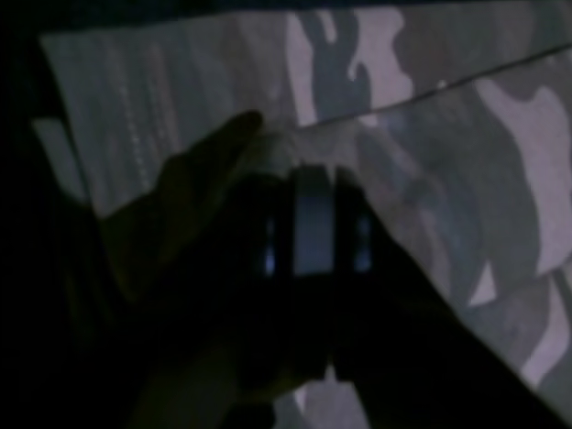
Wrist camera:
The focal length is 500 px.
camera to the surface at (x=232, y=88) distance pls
It's about 5.0 in away.
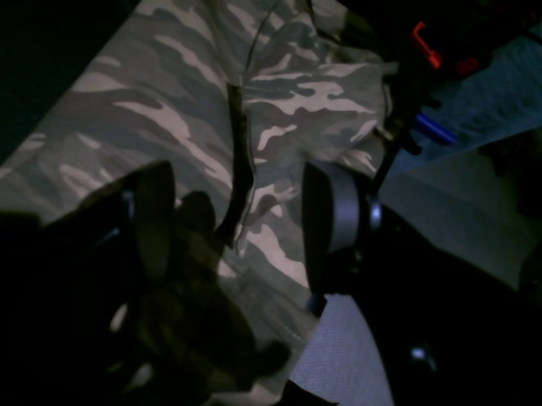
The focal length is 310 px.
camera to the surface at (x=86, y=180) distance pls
It's about 4.5 in away.
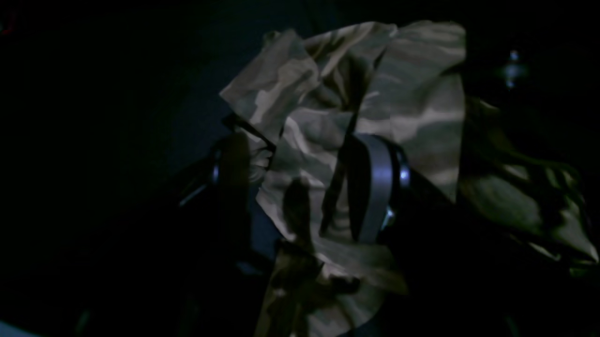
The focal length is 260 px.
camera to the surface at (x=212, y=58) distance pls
It's about 12.8 in away.
